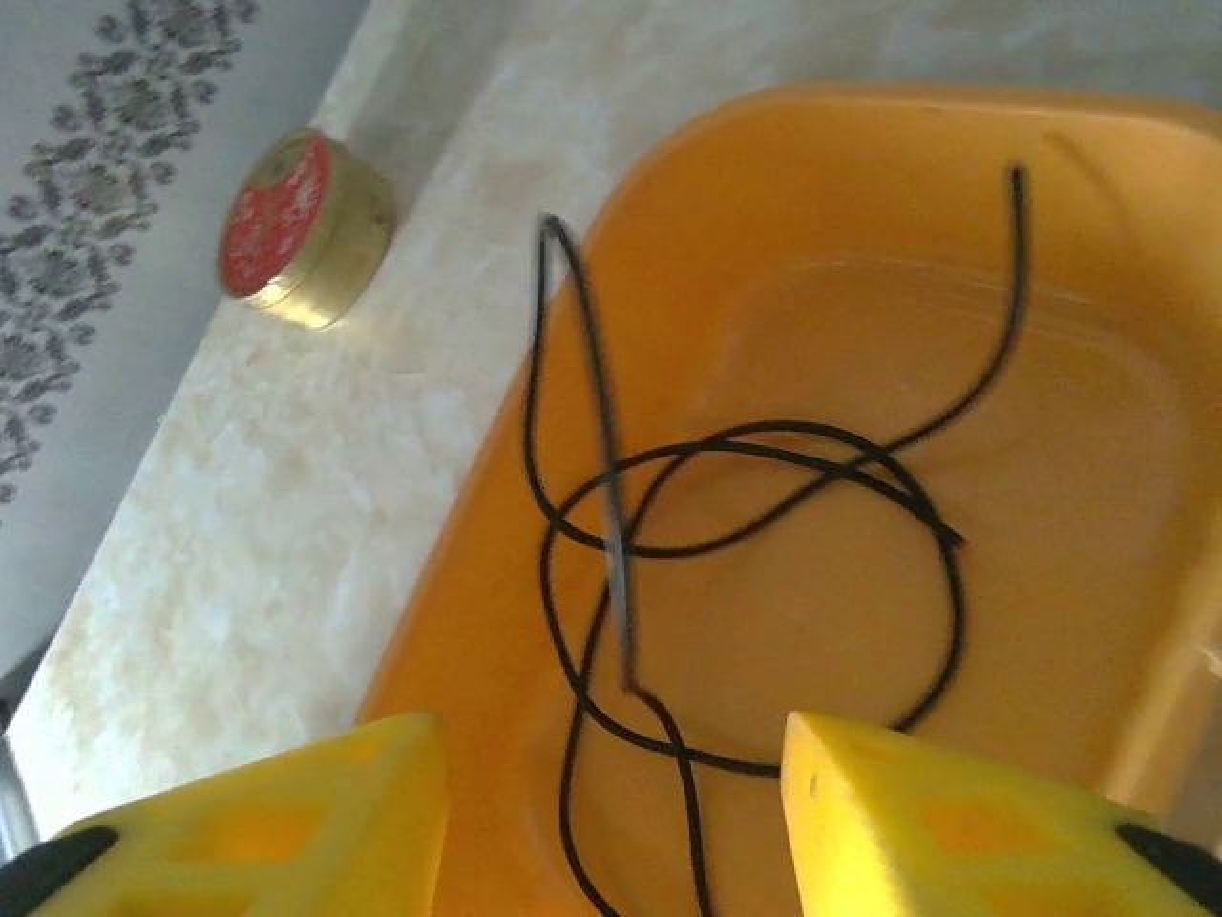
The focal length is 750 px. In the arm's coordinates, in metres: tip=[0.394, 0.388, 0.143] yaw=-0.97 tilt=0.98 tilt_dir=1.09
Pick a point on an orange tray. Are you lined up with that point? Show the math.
Orange tray: at (1070, 230)
Spot straight below the gripper: (889, 754)
Gap right in the picture ≈ 0.064 m
Gap up in the picture ≈ 0.109 m
Picture right, in the arm's axes = (cos(yaw), sin(yaw)) = (cos(-0.97), sin(-0.97)) = (0.565, -0.825)
Picture up, in the arm's axes = (-sin(yaw), cos(yaw)) = (0.825, 0.565)
Move = gap right · picture right + gap up · picture up = 0.064 · (0.565, -0.825) + 0.109 · (0.825, 0.565) = (0.126, 0.009) m
Goal = tip + move = (0.394, 0.388) + (0.126, 0.009) = (0.520, 0.397) m
Length of the move = √(0.126² + 0.009²) = 0.126 m
Lined up (within 0.02 m)? 0.126 ≥ 0.02, so no
